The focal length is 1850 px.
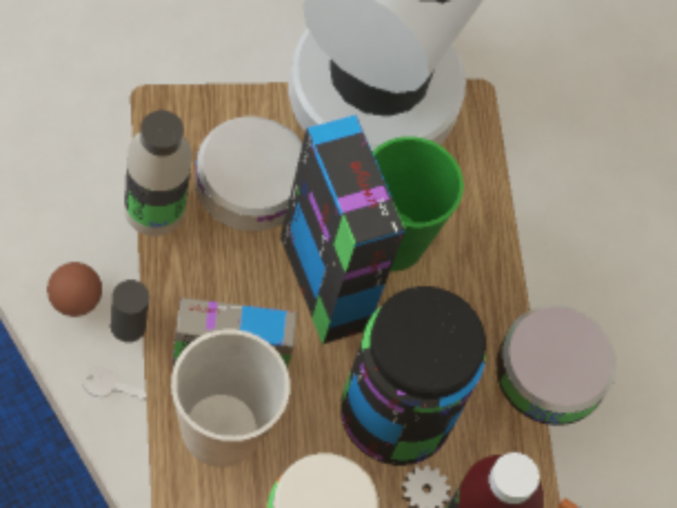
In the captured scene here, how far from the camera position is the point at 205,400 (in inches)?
52.71

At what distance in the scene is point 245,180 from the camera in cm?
138.4

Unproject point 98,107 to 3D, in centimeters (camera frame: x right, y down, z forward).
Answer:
(-18.6, -11.4, 143.4)

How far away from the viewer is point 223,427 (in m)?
1.332

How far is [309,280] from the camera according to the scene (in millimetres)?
1356

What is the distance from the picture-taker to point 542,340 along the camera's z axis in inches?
53.53

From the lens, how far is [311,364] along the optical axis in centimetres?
136.6

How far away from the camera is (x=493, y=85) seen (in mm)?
1490

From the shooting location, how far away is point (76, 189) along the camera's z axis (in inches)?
55.19

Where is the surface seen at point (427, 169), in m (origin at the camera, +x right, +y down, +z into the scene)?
(0.066, -0.062, 1.368)

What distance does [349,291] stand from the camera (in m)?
1.294
